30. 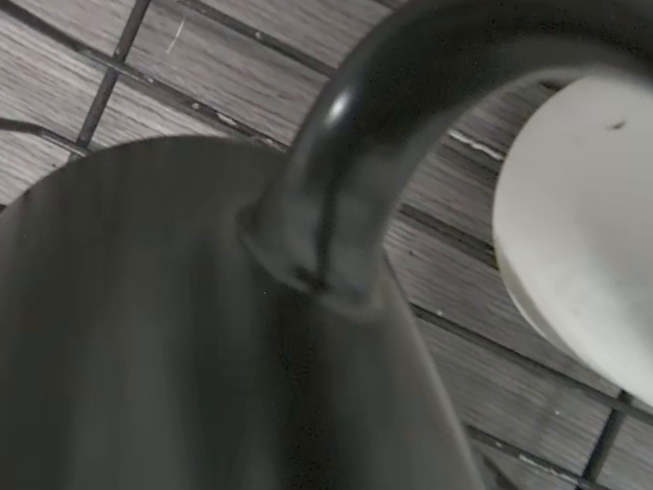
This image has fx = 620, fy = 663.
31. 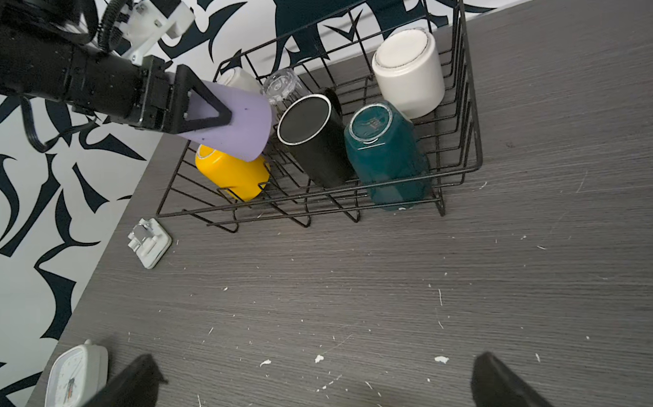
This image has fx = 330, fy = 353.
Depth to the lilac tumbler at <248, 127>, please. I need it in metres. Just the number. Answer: 0.415
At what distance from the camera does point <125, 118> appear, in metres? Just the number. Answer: 0.328
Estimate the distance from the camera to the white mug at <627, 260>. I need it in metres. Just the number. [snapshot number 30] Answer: 0.158
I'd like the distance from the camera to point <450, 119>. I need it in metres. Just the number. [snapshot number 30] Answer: 0.063
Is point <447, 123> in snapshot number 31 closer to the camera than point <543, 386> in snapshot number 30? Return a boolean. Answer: False
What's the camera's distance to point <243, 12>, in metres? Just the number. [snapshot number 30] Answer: 0.194
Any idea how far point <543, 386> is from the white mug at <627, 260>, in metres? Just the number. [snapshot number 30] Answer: 0.102
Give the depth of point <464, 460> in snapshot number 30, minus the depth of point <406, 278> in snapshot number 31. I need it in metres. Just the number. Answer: -0.314
